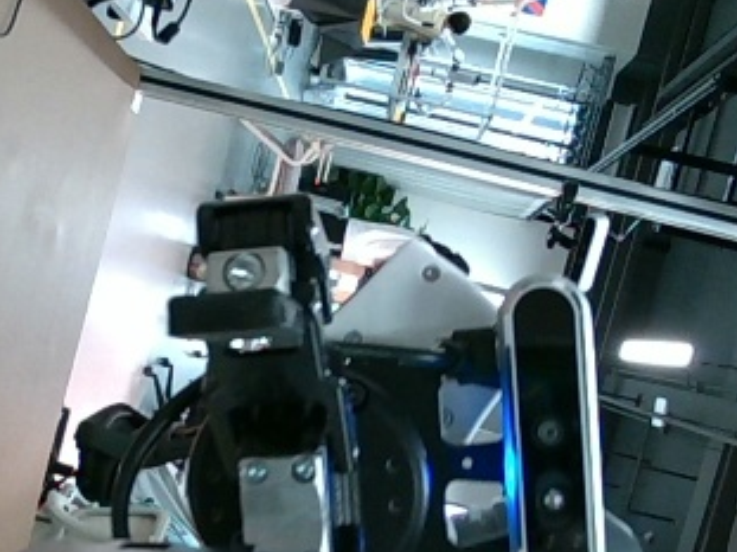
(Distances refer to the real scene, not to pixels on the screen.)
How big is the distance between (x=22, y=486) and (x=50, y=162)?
1.622ft

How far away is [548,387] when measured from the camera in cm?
26.0

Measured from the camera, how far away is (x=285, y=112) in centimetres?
147.5

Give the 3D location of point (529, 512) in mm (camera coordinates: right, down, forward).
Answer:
(44, 65, 254)

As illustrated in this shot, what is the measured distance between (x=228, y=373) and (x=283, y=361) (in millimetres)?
14

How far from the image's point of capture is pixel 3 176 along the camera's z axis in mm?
1042

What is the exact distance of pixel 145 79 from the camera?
4.711ft

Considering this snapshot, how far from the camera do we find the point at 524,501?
25.4cm

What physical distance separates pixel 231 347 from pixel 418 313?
3.59 inches

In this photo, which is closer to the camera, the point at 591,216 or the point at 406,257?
the point at 406,257

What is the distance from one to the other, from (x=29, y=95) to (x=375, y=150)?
0.562 m

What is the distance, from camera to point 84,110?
1.260m

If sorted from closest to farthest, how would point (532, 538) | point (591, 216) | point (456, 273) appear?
point (532, 538) → point (456, 273) → point (591, 216)

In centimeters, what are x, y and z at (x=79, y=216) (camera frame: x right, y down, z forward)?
(-42.5, -8.8, 132.5)

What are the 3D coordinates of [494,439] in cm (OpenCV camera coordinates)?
(3.7, 4.9, 27.5)

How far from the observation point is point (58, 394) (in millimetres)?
1384

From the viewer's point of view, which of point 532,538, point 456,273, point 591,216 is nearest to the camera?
point 532,538

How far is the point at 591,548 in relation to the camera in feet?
0.825

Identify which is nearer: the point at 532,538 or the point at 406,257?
the point at 532,538

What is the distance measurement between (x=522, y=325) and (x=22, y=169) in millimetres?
960

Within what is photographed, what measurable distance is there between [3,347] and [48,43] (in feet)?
1.250

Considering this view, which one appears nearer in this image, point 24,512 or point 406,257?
point 406,257

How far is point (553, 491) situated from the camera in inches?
10.02
